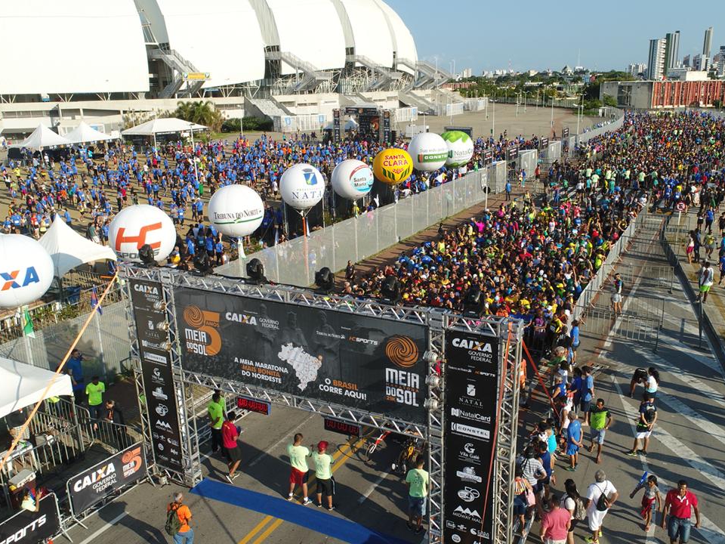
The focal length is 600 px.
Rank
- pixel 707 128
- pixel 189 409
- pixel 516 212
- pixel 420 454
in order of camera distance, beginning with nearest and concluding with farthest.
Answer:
pixel 420 454 < pixel 189 409 < pixel 516 212 < pixel 707 128

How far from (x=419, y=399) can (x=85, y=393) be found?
9420mm

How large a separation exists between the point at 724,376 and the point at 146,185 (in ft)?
95.3

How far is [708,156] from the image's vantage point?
38894 millimetres

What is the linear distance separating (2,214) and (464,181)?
24.7 meters

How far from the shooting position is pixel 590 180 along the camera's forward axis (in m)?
32.0

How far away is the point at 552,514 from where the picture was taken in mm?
8597

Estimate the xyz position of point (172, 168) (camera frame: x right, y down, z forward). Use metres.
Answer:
(-13.86, -7.53, 44.49)

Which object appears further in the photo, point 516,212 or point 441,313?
point 516,212

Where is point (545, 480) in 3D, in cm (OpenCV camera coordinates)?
(308, 350, 1004)

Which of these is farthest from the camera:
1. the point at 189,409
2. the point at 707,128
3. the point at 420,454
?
the point at 707,128

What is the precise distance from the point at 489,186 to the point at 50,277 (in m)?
26.9

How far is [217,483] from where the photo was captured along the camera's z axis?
11396mm

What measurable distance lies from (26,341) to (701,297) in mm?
18602

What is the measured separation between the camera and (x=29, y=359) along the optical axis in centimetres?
1431

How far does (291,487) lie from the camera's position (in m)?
10.6

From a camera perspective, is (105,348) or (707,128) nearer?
(105,348)

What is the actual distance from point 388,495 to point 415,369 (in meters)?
3.34

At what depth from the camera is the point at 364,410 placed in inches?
366

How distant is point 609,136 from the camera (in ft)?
169

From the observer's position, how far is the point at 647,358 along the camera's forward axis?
15314 millimetres

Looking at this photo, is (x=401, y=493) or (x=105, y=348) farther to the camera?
(x=105, y=348)

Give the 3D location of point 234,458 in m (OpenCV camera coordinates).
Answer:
(-2.36, 3.45, 11.23)
